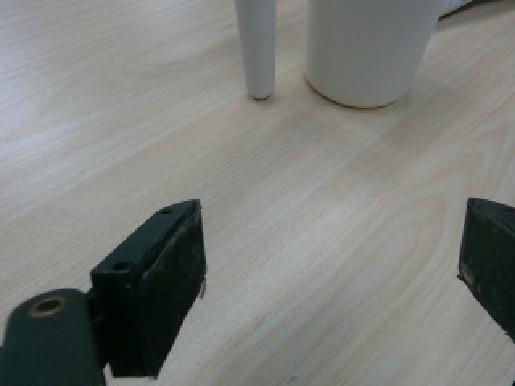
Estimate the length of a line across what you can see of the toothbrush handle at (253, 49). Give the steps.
Actual size: about 1.7 cm
Edges: (242, 49), (274, 49)
Size in the image = 274 - 242 = 32 px
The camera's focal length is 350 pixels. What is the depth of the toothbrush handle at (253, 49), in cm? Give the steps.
Depth = focal length * actual size / size in the image = 350 * 1.7 / 32 = 18.6 cm
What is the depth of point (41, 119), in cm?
18.7
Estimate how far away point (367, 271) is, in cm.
15.0
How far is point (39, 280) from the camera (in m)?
0.134
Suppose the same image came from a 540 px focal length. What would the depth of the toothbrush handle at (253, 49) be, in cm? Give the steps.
Depth = focal length * actual size / size in the image = 540 * 1.7 / 32 = 28.7 cm
